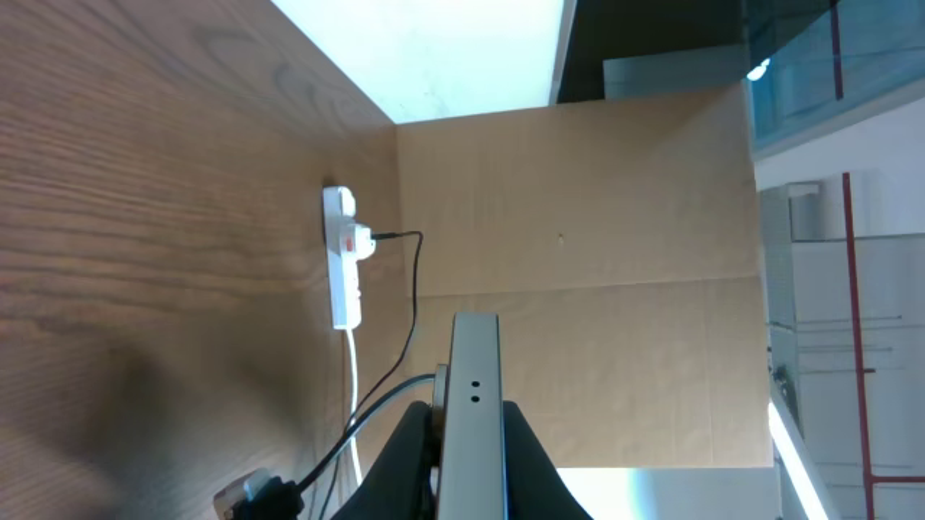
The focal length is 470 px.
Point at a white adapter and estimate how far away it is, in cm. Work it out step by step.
Location: (349, 236)
Opposite edges: (345, 188), (357, 325)
Size in the image = sqrt((357 - 345)**2 + (325 - 188)**2) = 138 px
Physical size ~ 20.4 cm
Distance = focal length * physical size / size in the image = 470 * 20.4 / 138 = 69.5 cm
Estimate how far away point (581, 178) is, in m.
1.020
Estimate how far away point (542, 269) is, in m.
1.031
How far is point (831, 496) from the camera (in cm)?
264.6
